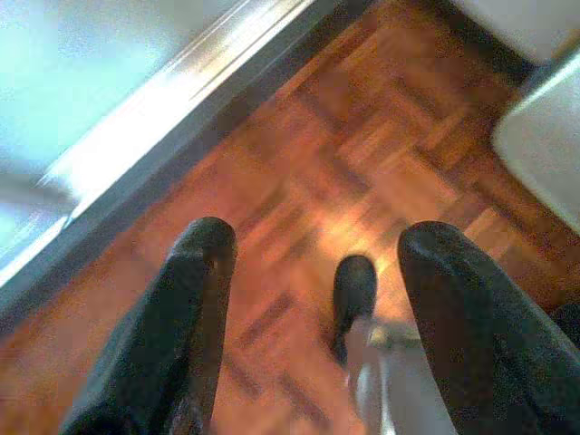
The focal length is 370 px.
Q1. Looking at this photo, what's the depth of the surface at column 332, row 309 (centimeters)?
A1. 64.2 centimeters.

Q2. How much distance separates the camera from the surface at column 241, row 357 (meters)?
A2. 0.639 meters.

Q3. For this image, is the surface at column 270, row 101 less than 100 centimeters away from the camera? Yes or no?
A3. Yes.

